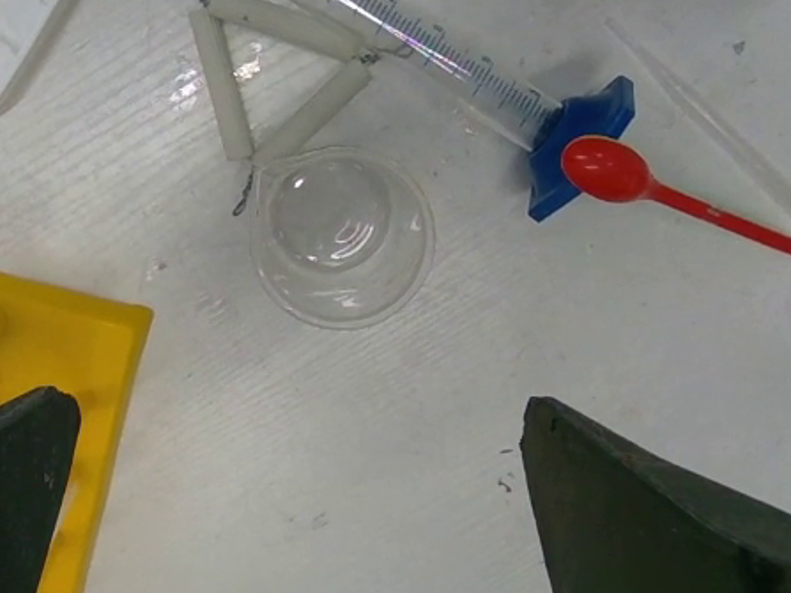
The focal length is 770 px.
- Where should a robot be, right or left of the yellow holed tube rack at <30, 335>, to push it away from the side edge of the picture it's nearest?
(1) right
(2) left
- (2) left
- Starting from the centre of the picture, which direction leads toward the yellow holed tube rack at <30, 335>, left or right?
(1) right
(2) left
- (2) left
